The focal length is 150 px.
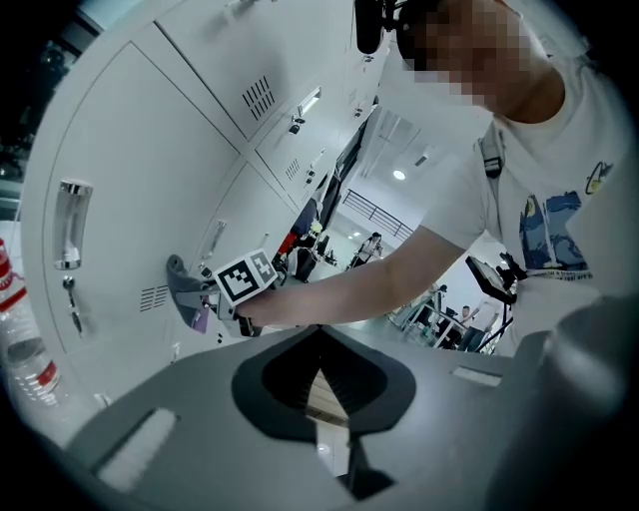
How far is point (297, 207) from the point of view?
0.731m

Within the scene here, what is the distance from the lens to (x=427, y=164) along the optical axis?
13.490 feet

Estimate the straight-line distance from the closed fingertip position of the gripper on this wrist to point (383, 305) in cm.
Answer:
17.2

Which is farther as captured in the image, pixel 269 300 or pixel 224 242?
pixel 224 242

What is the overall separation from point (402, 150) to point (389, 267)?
6.048 metres

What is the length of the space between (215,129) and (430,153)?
5905mm

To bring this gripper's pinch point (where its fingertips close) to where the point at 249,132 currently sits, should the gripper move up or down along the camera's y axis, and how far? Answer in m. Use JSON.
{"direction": "up", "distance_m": 0.284}

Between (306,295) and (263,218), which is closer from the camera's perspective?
(306,295)

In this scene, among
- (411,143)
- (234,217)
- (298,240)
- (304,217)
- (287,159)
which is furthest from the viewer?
(411,143)

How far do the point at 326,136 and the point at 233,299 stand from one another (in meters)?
0.651

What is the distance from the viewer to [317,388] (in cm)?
73.4

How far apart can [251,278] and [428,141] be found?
570.7cm

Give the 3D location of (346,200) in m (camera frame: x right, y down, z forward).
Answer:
(1.235, -2.486, 6.734)

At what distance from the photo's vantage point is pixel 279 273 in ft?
4.973

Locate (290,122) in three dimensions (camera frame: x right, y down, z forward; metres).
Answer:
(-0.075, -0.325, 0.299)

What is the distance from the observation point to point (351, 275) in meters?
0.257

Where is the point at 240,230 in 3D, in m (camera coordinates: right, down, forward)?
(-0.229, -0.067, 0.399)

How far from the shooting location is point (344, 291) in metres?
0.244

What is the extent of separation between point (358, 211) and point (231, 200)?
6.993m

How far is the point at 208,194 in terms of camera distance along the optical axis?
0.233m

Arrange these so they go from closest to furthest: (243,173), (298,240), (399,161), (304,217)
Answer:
(243,173), (304,217), (298,240), (399,161)

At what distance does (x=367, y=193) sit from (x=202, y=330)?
7406 millimetres

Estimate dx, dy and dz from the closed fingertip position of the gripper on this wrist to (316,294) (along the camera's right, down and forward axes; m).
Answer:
(-0.015, 0.016, 0.137)

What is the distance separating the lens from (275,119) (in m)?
0.254

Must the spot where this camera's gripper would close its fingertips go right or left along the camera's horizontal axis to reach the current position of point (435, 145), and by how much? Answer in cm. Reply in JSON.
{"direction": "right", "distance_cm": 345.2}

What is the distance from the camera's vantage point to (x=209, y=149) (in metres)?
0.179

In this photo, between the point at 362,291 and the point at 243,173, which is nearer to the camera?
the point at 362,291
